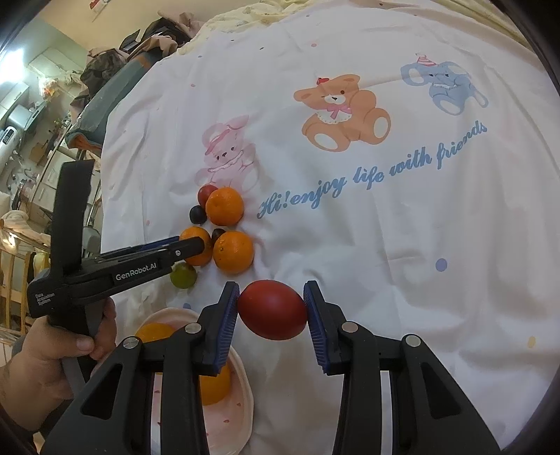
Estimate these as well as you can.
A caption banner slides in from one edge of the photo. From which edge, bottom or top, must it come to cover the red cherry tomato at x=271, y=308 before the orange at x=224, y=204? -> bottom
Does reaching the red cherry tomato at x=271, y=308 with the camera take a longer move than reaching the orange at x=224, y=204? -> no
If a torch held at the camera lights two identical objects, which ends up lit more weakly, the red cherry tomato at x=271, y=308 or the orange at x=224, y=204? -> the orange
